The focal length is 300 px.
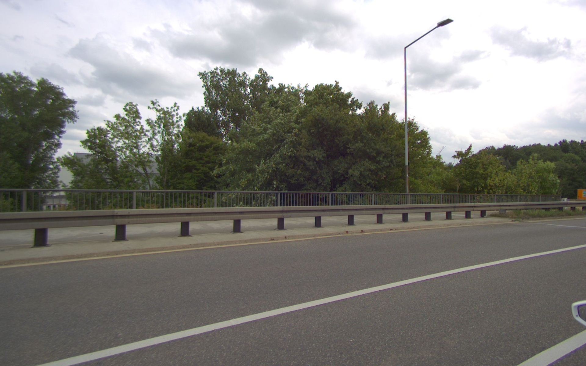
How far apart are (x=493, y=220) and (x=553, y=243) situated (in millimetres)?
4992

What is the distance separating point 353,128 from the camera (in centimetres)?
1670

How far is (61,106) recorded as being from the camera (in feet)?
250

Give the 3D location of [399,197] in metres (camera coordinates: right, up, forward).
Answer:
(5.45, -0.60, 15.76)

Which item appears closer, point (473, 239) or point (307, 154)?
point (473, 239)

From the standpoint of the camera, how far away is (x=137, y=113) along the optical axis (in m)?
34.5

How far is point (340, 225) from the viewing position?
943 cm

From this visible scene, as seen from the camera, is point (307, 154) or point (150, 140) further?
point (150, 140)

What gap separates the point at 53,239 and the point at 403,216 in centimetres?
1040

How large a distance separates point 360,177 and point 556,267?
11.2 meters

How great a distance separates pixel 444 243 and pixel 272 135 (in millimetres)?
13647

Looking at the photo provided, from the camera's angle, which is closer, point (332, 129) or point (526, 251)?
point (526, 251)

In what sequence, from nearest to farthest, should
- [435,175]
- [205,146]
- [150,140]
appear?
[435,175]
[150,140]
[205,146]

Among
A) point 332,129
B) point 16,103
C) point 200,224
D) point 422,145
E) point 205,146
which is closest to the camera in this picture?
point 200,224

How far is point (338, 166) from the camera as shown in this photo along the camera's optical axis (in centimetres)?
1754

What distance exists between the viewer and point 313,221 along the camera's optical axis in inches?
363

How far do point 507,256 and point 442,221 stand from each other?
5.04 m

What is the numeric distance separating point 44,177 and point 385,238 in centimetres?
9603

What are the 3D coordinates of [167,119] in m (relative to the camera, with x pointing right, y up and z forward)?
(-14.22, 7.01, 33.32)

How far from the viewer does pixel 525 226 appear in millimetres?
10962

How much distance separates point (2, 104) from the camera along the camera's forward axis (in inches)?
2568

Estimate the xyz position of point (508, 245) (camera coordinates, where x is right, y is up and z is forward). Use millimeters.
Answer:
(5174, -1419, 7301)

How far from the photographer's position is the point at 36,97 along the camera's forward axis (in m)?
73.2
